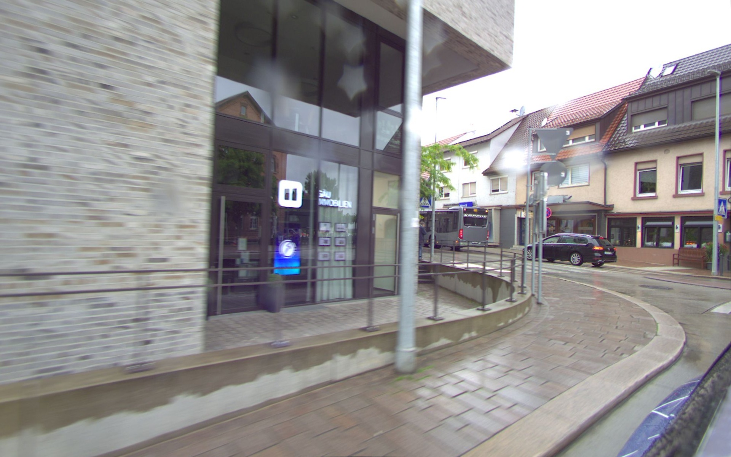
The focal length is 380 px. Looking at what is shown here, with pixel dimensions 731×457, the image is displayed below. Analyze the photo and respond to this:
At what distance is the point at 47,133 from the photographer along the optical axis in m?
3.60

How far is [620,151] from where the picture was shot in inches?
873

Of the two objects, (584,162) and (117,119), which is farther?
(584,162)

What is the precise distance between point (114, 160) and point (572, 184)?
89.1ft

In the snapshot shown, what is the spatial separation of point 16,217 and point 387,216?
9558mm

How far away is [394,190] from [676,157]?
58.2 feet

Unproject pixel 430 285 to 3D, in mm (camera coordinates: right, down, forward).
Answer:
(2557, 2181, 13920)

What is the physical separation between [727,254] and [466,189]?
18834 millimetres

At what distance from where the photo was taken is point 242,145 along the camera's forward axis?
26.5 ft

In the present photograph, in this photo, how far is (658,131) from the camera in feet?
68.6

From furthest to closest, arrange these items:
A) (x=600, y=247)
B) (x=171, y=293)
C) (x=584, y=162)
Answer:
(x=584, y=162) > (x=600, y=247) > (x=171, y=293)

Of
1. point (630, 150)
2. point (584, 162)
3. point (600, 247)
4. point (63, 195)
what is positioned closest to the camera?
point (63, 195)

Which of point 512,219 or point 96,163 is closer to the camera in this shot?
point 96,163

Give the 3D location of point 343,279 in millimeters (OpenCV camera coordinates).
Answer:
(-452, 1459, 10363)

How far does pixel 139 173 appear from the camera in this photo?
4.10 meters

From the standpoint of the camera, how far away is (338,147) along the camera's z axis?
9.87 meters

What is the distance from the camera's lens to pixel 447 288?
1277 cm

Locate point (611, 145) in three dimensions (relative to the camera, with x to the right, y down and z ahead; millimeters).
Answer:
(15108, -4558, 22766)

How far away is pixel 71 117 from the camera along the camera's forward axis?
3.72 meters

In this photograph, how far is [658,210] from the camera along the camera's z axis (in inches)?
803

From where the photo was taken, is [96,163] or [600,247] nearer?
[96,163]

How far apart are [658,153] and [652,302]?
58.7 feet

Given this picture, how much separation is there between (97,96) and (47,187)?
0.99 m
